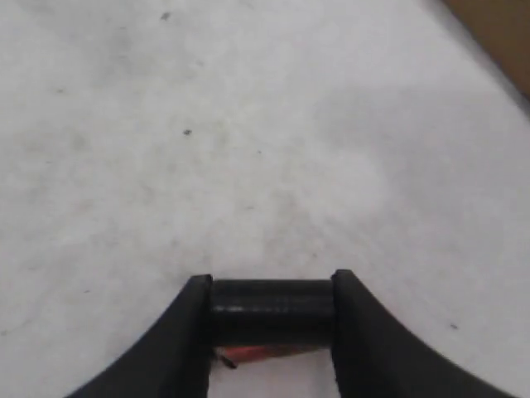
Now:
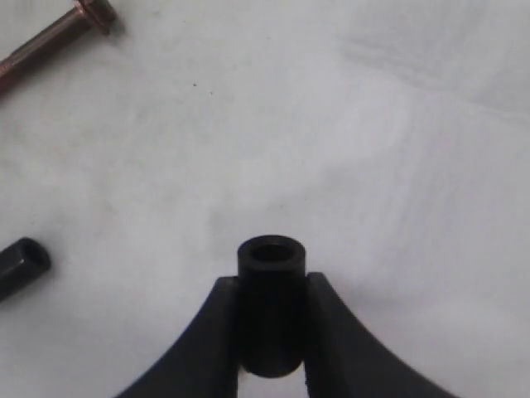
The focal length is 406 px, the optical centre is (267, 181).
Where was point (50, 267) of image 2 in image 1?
out of view
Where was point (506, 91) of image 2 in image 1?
out of view
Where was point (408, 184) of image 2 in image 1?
out of view
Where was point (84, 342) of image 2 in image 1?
out of view
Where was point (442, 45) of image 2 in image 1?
out of view
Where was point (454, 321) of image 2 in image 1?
out of view
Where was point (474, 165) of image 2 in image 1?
out of view
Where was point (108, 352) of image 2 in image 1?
out of view
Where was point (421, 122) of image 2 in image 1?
out of view
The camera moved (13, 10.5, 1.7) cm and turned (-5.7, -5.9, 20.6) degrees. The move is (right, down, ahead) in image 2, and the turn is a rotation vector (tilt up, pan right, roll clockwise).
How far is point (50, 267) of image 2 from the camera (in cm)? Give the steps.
In image 1: out of view, so can't triangulate
Depth ~ 17.4 cm
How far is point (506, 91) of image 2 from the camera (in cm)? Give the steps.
In image 1: out of view, so can't triangulate
Depth ~ 17.8 cm
